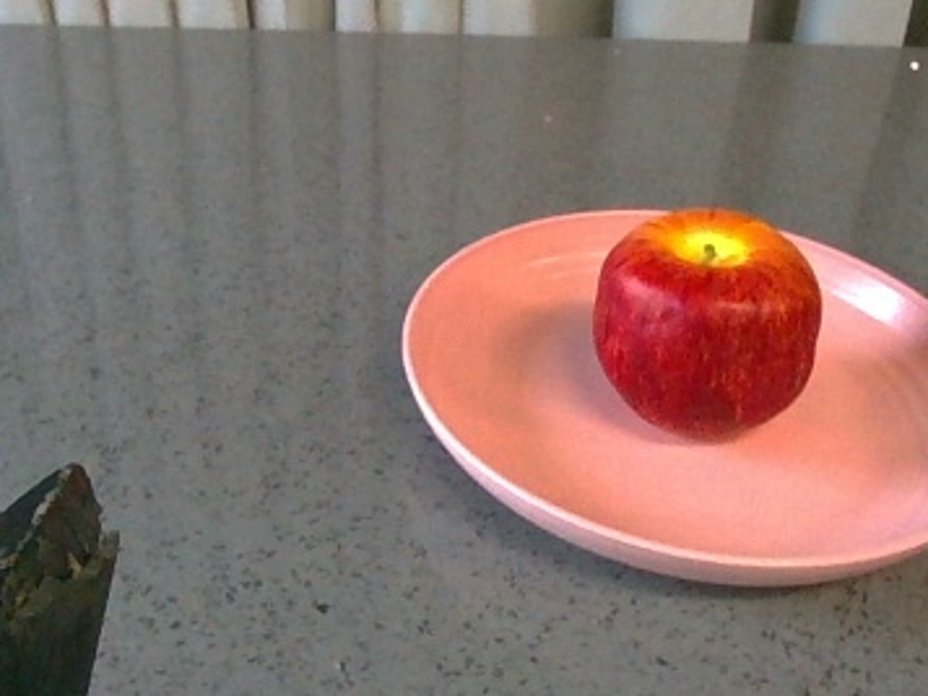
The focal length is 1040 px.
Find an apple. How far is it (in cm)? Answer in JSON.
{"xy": [710, 297], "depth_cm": 30.3}
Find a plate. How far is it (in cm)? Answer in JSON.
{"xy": [853, 481], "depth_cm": 32.0}
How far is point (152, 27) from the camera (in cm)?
73.5
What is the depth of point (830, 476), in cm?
32.3
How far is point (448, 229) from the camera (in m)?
0.47
